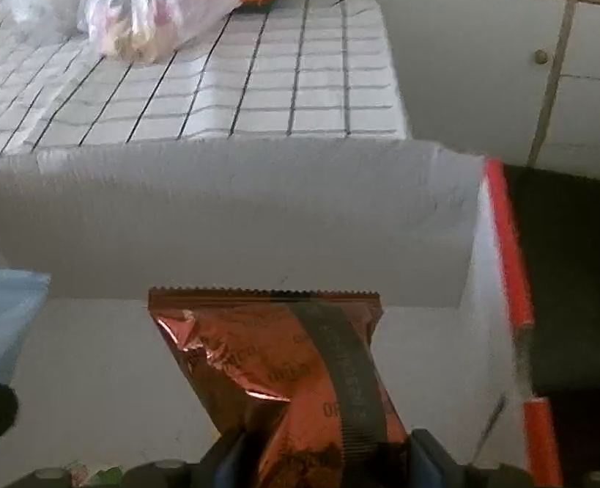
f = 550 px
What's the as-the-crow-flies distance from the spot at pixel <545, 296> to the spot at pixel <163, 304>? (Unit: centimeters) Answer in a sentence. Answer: From the spot at pixel <545, 296> to the spot at pixel <163, 304> it is 65.1cm.
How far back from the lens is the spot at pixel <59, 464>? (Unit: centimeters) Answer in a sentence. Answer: In camera coordinates, the spot at pixel <59, 464> has a depth of 24.5cm.
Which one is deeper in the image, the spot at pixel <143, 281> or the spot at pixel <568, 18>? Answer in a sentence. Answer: Depth comparison of the spot at pixel <568, 18> and the spot at pixel <143, 281>: the farther is the spot at pixel <568, 18>.
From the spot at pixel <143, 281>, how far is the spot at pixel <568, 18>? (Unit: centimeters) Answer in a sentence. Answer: In the real scene, the spot at pixel <143, 281> and the spot at pixel <568, 18> are separated by 70.9cm, point to point.
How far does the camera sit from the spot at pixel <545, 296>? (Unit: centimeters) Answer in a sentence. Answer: The spot at pixel <545, 296> lies at roughly 68.7cm from the camera.
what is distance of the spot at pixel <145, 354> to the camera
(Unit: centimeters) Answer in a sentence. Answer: The estimated depth of the spot at pixel <145, 354> from the camera is 29.0cm.
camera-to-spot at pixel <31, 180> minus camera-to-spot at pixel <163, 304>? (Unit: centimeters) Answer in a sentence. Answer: The depth of the spot at pixel <31, 180> exceeds that of the spot at pixel <163, 304> by 10.6cm.
